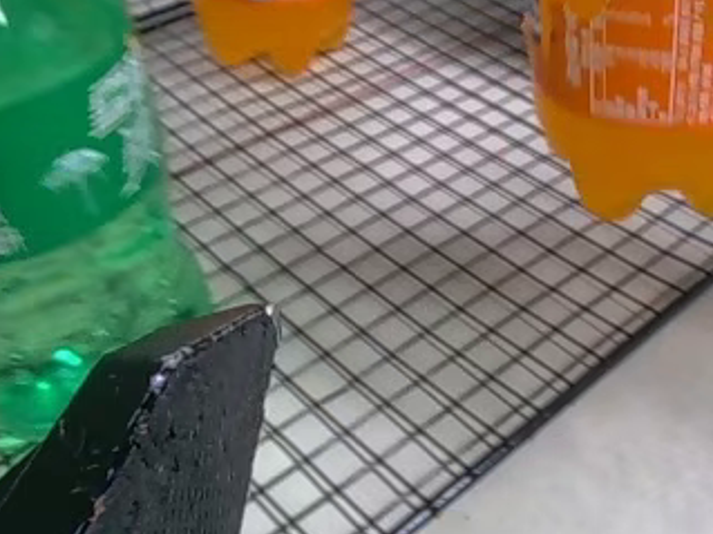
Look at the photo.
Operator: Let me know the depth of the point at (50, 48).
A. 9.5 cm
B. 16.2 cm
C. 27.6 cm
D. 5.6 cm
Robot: B. 16.2 cm
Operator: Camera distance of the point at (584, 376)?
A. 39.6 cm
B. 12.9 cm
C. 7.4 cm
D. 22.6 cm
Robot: D. 22.6 cm
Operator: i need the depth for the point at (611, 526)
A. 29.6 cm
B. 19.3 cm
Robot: B. 19.3 cm
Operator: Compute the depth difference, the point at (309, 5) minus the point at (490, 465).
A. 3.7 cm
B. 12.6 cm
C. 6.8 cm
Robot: B. 12.6 cm
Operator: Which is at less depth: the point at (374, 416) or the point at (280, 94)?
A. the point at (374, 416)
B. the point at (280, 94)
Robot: A. the point at (374, 416)
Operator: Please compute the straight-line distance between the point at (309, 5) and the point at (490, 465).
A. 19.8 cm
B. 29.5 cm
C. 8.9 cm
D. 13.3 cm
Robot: A. 19.8 cm
